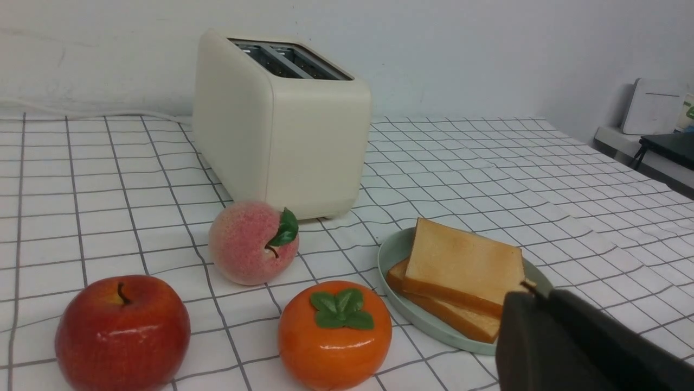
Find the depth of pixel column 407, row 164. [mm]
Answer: 759mm
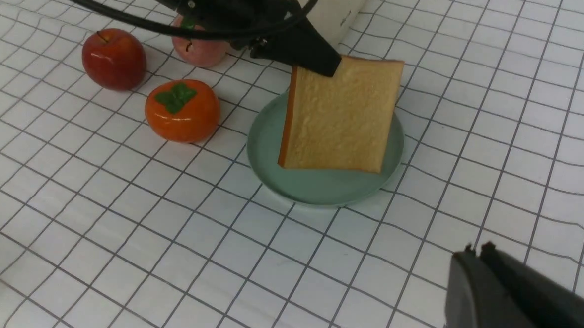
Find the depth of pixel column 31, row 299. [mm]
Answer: 474mm
